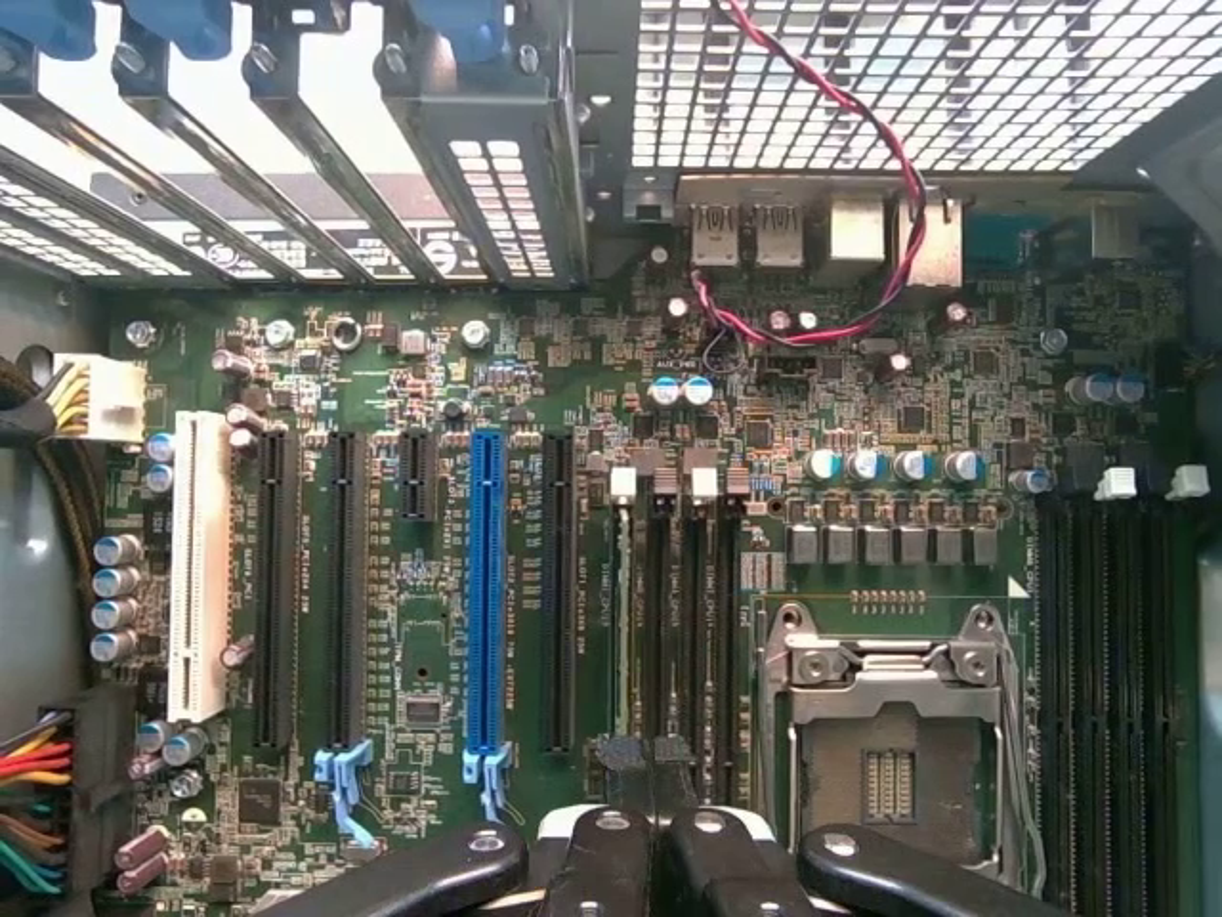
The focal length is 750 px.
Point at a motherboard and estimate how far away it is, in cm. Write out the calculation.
Location: (478, 535)
Edge pixels: (142, 565), (1180, 563)
Apparent size = √((1180 − 142)² + (565 − 563)²) = 1038 px
Actual size ≈ 30.5 cm
Depth = focal length × actual size / apparent size = 750 × 30.5 / 1038 = 22.0 cm
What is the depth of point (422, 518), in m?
0.212
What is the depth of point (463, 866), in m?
0.081
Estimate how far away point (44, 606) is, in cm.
20.8
